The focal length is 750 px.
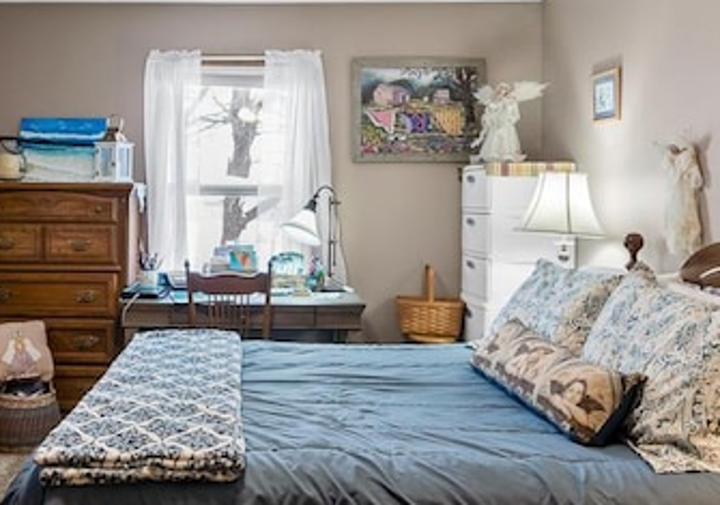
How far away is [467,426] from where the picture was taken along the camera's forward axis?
209 centimetres

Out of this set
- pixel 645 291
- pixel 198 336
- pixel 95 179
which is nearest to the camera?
pixel 645 291

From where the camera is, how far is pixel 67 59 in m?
4.34

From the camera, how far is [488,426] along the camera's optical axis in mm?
2099

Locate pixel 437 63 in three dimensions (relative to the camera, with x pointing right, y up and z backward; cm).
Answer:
(44, 113, -463)

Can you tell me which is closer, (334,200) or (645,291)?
(645,291)

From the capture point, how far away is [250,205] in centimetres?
457

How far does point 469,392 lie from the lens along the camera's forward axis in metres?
2.48

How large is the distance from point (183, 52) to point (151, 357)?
2477 millimetres

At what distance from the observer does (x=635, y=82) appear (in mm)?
3601

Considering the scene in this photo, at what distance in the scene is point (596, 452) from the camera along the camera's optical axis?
1.91 meters

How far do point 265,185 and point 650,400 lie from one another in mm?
2972

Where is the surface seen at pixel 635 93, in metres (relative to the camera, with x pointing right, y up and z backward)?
(1.20, 0.71, -3.60)

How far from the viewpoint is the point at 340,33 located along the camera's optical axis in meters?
4.57

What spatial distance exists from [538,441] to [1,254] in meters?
3.09

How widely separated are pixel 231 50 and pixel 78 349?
6.54ft

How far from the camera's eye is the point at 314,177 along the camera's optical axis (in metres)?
4.54

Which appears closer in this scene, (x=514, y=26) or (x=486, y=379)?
(x=486, y=379)

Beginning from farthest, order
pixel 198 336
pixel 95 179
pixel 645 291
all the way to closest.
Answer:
pixel 95 179 → pixel 198 336 → pixel 645 291

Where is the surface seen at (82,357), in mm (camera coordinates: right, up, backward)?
(-1526, -580, -3931)

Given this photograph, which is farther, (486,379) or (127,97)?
(127,97)

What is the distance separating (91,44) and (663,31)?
3.04 meters

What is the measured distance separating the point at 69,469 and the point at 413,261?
3275 millimetres
